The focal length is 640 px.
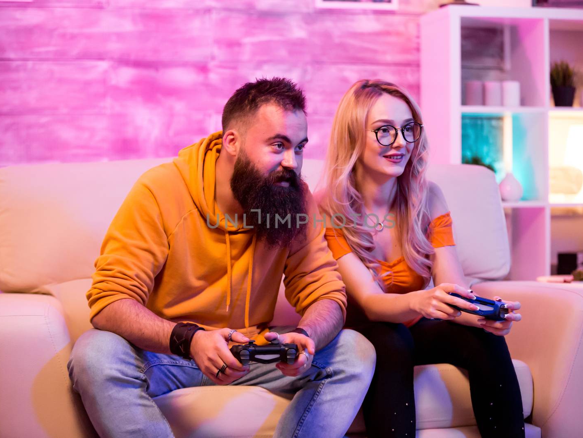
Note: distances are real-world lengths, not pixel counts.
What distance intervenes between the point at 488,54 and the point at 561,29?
43cm

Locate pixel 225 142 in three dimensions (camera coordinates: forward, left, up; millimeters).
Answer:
(1654, 172, 199)

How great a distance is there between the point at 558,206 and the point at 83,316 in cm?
223

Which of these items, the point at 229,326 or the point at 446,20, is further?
the point at 446,20

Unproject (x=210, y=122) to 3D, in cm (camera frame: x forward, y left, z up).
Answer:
(289, 37, 43)

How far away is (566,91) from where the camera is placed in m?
3.06

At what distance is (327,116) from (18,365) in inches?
76.2

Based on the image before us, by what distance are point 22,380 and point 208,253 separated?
513mm

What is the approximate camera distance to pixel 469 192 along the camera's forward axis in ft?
7.30

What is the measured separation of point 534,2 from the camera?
10.1 ft

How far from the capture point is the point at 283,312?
1.98 m

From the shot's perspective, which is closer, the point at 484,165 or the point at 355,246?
the point at 355,246

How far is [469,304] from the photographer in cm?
146

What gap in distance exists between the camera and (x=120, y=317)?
1429 millimetres

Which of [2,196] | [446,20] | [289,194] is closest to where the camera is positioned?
[289,194]

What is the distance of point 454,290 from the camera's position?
4.94ft

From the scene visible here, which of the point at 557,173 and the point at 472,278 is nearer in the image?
the point at 472,278

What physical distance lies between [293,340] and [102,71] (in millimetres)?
1854

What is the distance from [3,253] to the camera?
6.19 ft

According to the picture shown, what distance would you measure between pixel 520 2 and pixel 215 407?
259 cm

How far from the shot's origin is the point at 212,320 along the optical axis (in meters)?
1.66

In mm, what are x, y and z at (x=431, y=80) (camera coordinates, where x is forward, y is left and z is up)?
(2982, -659, 651)

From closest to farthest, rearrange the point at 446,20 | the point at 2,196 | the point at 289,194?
the point at 289,194
the point at 2,196
the point at 446,20
